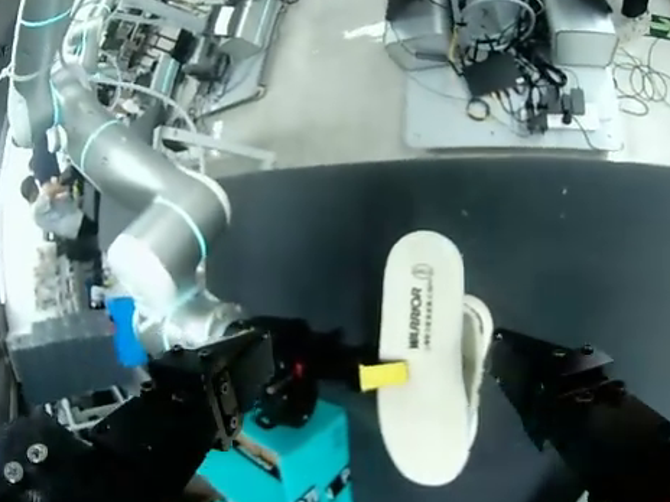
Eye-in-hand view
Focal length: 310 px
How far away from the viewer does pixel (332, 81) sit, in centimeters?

Estimated at 138.4cm.

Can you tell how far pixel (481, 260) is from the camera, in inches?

12.9in from the camera.

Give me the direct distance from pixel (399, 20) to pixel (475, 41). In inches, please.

Just about 10.7in.

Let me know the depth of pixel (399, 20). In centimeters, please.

The depth is 80.7cm.

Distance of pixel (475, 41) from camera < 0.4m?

no

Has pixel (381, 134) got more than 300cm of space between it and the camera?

no

